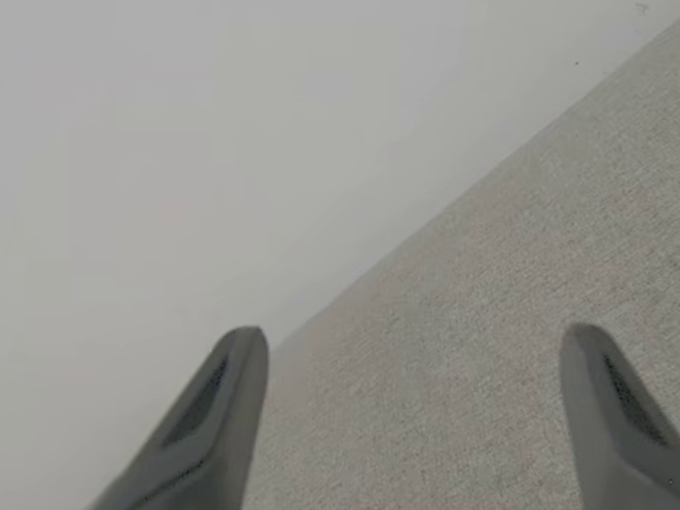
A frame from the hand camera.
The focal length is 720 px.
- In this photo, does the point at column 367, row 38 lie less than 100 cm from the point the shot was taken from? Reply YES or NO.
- YES.
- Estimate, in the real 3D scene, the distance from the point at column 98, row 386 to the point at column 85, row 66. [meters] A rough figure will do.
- About 0.34 m, straight-line.
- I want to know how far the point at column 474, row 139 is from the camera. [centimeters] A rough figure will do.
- Maybe 62 cm.
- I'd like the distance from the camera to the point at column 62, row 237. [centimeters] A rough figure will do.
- Roughly 69 cm.
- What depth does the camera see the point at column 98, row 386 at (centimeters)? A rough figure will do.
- 78 cm from the camera.
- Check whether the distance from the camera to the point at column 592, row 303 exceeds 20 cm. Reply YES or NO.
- YES.
